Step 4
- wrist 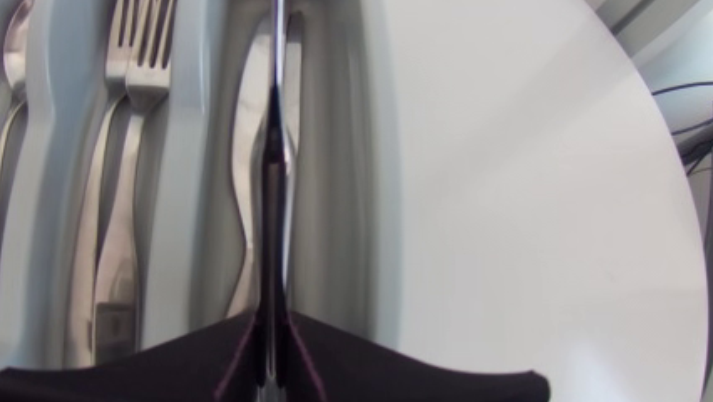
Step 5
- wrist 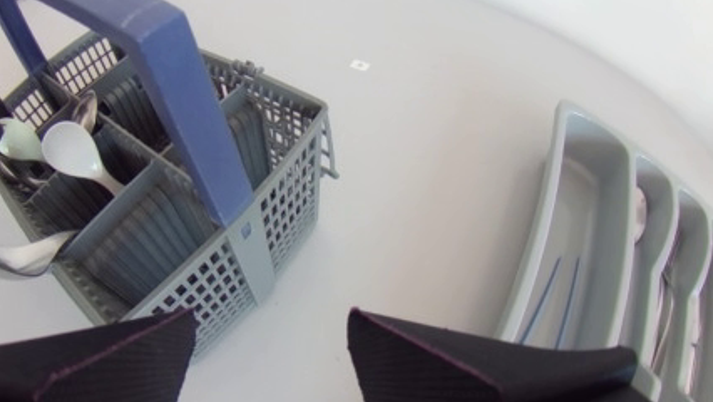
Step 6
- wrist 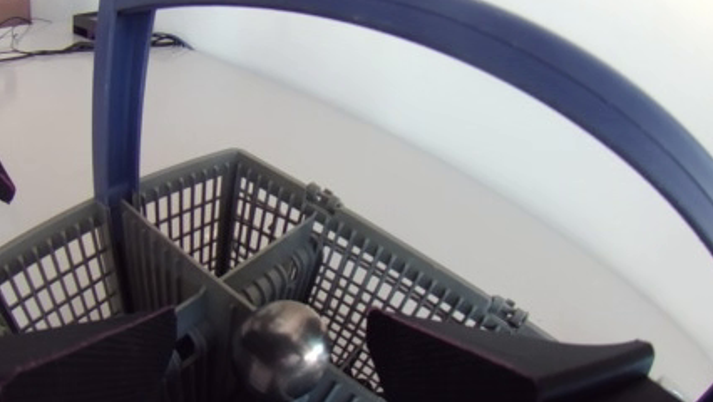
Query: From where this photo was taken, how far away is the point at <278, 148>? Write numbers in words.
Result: four hundred sixty-five millimetres
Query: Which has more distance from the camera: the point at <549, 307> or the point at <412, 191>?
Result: the point at <412, 191>
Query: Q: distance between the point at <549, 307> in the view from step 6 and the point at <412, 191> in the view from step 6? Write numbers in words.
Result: two hundred seventeen millimetres
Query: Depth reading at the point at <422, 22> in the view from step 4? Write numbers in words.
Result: two hundred three millimetres
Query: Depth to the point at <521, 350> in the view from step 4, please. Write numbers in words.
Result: one hundred sixty-four millimetres
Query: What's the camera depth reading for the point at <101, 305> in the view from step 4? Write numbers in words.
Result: one hundred fifteen millimetres
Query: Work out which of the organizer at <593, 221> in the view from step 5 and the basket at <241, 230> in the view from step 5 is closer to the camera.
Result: the basket
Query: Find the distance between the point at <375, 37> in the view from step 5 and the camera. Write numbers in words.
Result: four hundred twenty-eight millimetres
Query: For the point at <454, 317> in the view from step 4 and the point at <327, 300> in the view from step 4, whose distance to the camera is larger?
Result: the point at <454, 317> in the view from step 4
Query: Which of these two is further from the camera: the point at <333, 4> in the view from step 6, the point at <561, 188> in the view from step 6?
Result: the point at <561, 188> in the view from step 6
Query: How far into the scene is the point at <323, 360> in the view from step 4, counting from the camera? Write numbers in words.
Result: sixty-one millimetres
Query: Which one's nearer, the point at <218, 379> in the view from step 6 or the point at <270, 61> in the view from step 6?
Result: the point at <218, 379> in the view from step 6
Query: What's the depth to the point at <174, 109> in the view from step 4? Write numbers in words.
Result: one hundred twenty-two millimetres
